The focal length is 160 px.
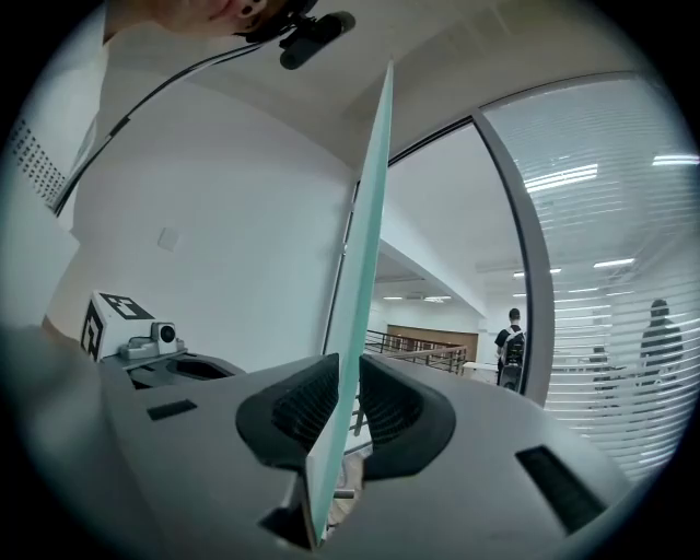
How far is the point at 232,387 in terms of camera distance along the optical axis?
52 millimetres

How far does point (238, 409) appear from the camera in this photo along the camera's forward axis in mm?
40

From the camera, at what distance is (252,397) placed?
49mm

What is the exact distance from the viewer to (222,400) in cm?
4.2

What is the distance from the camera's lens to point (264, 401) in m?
0.048
